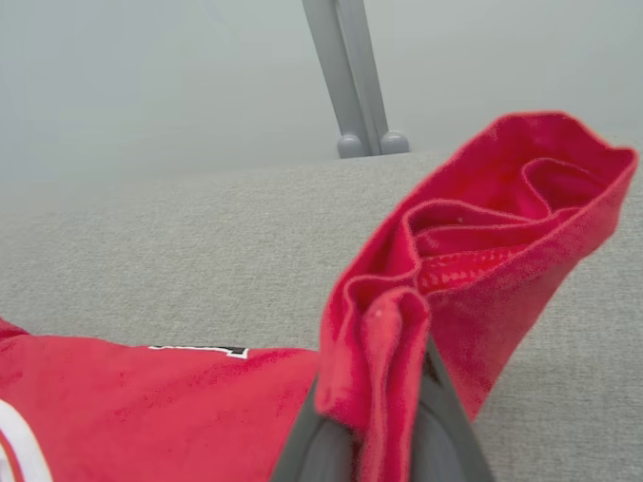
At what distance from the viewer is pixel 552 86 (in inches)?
22.76

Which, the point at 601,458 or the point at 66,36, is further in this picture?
the point at 66,36

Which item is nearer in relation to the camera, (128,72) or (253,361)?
(253,361)

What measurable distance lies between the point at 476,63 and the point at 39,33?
2.091 feet

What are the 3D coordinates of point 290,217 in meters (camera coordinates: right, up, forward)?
(-0.022, 0.017, 0.349)

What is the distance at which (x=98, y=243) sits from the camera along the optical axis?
1.300ft

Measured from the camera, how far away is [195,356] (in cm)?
24.6

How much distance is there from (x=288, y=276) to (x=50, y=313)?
17.5cm

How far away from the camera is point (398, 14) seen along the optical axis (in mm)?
580

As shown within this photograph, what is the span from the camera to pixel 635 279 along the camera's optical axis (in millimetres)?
222

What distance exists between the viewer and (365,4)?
58.5 cm

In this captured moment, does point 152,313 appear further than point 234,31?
No

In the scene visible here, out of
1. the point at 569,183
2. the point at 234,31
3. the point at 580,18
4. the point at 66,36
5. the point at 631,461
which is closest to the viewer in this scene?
the point at 569,183

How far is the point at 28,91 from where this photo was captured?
82.5 centimetres

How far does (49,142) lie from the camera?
2.913 feet

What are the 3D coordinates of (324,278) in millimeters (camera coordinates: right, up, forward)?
(2, -23, 282)

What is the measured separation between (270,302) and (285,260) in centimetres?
3.9

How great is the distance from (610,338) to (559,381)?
0.112 ft

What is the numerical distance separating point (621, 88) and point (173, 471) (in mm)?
628

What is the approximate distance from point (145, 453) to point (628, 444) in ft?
0.67

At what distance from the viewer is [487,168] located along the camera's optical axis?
11.2 cm

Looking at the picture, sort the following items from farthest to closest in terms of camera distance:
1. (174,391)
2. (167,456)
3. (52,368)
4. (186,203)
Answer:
(186,203), (52,368), (174,391), (167,456)

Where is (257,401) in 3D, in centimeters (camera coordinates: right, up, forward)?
(-3.0, -7.5, 21.5)
